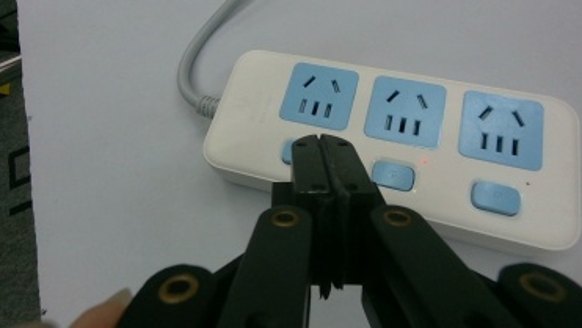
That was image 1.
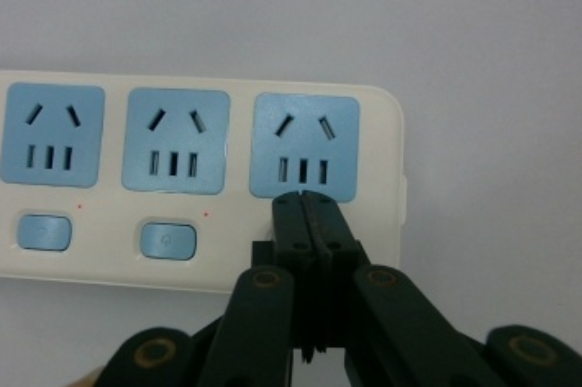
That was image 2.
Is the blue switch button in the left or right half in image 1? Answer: Right.
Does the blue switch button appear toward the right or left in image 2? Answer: Left.
